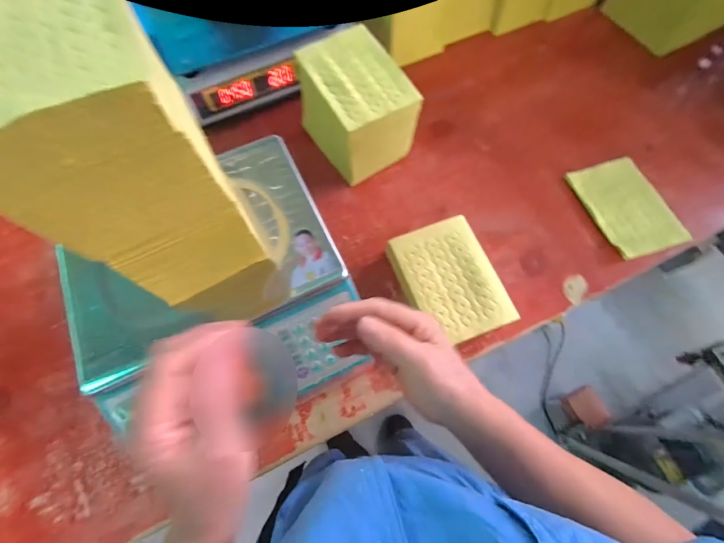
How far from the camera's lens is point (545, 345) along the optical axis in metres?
1.263

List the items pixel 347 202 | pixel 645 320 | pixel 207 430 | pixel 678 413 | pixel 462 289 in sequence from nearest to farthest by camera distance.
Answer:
pixel 207 430, pixel 462 289, pixel 347 202, pixel 678 413, pixel 645 320

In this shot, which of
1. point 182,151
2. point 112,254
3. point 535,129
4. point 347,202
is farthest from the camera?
point 535,129

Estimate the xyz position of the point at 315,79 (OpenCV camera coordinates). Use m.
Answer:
(-0.064, -0.261, 0.441)

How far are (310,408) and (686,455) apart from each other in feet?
3.552

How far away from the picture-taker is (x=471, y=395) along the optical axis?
0.254 metres

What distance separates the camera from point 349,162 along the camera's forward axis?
0.478m

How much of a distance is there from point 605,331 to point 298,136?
1.369 meters

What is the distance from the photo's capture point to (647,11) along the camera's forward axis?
59.4 cm

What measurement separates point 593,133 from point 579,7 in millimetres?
300

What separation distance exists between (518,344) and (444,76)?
1.021 metres

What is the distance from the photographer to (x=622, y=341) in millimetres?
1263

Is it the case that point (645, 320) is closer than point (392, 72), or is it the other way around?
point (392, 72)

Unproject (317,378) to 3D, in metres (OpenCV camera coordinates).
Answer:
(-0.053, 0.128, 0.387)

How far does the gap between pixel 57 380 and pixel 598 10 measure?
3.670 feet

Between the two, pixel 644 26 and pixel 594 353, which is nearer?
pixel 644 26

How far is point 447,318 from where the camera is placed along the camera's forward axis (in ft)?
1.353

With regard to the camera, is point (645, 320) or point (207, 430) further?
point (645, 320)

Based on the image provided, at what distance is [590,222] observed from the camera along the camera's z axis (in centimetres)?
49.1

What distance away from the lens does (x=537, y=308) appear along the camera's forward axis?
0.449 meters

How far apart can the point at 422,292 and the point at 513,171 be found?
0.917ft

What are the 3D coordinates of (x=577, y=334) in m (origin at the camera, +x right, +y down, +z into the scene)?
(0.846, 0.246, 1.274)

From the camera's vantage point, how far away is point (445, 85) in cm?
60.1
